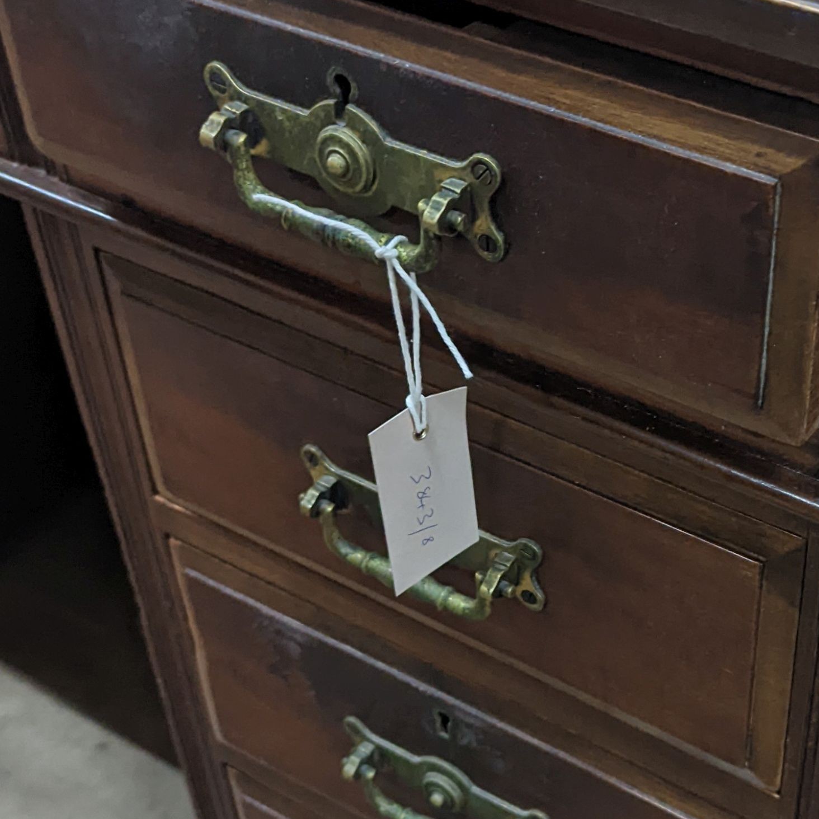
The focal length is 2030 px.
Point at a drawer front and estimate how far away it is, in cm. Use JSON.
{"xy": [573, 159], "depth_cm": 60.9}
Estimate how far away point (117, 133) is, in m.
0.727
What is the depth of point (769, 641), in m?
0.710
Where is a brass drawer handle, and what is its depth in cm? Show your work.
Position in the image: (352, 173)
Edges: (210, 114), (506, 239)
Apparent size = √((506 - 210)² + (239 - 114)²) = 321 px
Real size ≈ 10.3 cm
Depth = focal length · real size / apparent size = 2030 · 10.3 / 321 = 65.1 cm
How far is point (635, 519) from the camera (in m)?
0.709
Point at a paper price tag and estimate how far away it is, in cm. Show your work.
Position in the image: (426, 486)
Edges: (412, 585), (432, 393)
Apparent size = √((432 - 412)² + (585 - 393)²) = 193 px
Real size ≈ 6.6 cm
Depth = focal length · real size / apparent size = 2030 · 6.6 / 193 = 69.4 cm
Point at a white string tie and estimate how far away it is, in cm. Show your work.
Position in the image: (414, 338)
Edges: (399, 237), (426, 436)
Apparent size = √((426 - 399)² + (436 - 237)²) = 201 px
Real size ≈ 6.6 cm
Depth = focal length · real size / apparent size = 2030 · 6.6 / 201 = 66.7 cm
